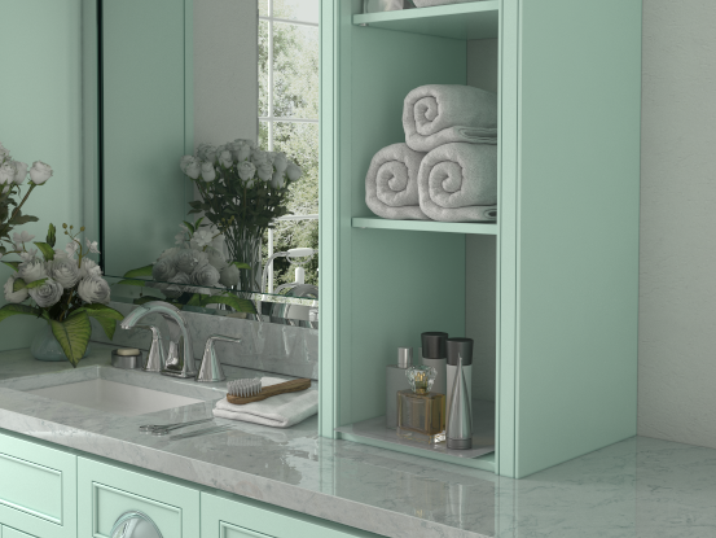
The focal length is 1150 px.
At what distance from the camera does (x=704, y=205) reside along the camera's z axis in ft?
7.41

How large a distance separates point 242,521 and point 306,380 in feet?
1.98

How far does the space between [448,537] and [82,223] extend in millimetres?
2161

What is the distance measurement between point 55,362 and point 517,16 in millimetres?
1851

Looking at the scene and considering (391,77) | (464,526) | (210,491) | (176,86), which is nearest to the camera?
(464,526)

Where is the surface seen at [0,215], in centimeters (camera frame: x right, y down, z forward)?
(-97, -15, 315)

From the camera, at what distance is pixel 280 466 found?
2176 millimetres

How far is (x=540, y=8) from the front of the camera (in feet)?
6.69

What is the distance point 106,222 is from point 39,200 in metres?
0.21

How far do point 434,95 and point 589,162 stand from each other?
328mm

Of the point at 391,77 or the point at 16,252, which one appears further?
the point at 16,252

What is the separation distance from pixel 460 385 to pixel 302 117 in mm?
1065

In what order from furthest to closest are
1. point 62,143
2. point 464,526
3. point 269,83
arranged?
point 62,143 → point 269,83 → point 464,526

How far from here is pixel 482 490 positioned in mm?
2007

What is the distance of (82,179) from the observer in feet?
11.9

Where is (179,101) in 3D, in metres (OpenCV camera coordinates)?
(-0.52, -0.48, 3.32)

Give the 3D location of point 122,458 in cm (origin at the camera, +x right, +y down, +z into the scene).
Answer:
(-48, 38, 238)

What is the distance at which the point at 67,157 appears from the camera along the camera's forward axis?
3589mm

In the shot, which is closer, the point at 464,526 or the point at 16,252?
the point at 464,526

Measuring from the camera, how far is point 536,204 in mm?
2067

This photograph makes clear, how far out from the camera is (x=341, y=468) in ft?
7.07

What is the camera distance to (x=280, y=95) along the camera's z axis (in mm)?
3036

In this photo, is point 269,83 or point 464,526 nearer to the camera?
point 464,526
